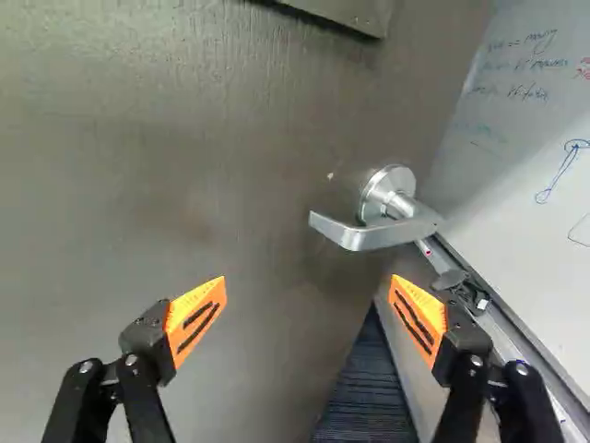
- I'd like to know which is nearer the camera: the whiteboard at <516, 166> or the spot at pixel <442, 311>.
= spot at pixel <442, 311>
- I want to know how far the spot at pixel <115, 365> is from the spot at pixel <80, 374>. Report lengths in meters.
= 0.013
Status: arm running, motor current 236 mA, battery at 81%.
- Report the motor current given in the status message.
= 236 mA
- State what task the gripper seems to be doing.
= Opening a door
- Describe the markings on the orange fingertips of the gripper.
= Dark diagonal stripes
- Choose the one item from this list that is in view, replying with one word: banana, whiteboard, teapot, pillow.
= Whiteboard
